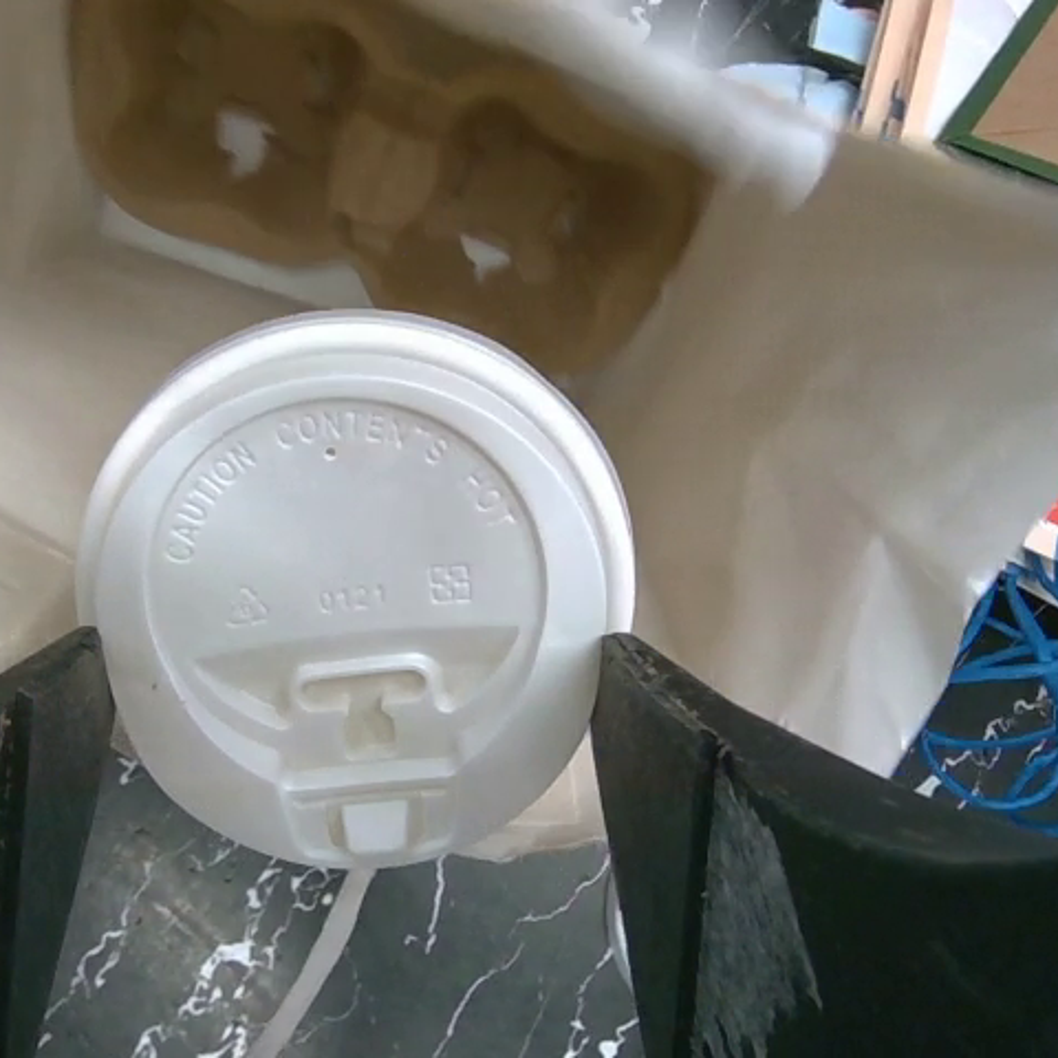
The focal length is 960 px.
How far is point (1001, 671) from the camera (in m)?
0.343
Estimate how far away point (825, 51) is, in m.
0.404
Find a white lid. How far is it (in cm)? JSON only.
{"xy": [355, 583], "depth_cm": 13.6}
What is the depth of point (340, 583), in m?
0.136
